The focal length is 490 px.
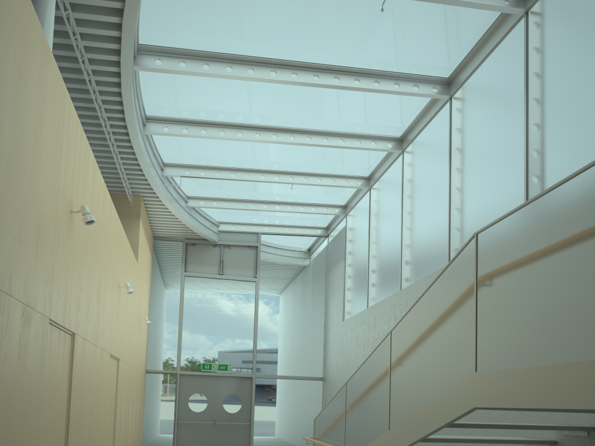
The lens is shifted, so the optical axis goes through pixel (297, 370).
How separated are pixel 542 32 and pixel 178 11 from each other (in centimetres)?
408

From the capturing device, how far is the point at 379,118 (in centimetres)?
823

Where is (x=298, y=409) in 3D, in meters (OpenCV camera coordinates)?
(0.02, 1.07, 13.47)

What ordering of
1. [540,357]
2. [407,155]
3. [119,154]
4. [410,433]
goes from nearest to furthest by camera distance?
[540,357] → [410,433] → [119,154] → [407,155]

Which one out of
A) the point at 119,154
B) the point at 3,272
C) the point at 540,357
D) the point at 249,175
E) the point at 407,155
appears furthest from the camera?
the point at 249,175

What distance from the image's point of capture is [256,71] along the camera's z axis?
22.0 ft

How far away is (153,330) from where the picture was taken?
42.1 ft

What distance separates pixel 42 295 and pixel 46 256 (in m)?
0.33

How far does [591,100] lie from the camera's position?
461cm

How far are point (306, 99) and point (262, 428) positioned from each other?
8.10 metres

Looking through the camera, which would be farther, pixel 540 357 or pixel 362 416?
pixel 362 416

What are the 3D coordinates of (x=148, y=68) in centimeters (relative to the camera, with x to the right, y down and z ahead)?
(-193, -391, 638)

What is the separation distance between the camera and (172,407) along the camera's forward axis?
12.8 meters

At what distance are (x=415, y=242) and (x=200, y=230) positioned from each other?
6.16 m

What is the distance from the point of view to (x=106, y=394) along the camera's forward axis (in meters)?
7.08

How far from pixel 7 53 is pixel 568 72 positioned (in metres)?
4.97

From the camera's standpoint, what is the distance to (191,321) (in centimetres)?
1303

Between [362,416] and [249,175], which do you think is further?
[249,175]

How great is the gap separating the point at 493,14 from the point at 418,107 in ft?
6.68

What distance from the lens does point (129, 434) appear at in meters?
9.84

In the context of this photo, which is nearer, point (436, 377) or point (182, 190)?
point (436, 377)

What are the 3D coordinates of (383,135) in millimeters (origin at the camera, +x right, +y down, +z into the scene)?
(1537, -4189, 8791)

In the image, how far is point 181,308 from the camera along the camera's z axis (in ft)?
42.5
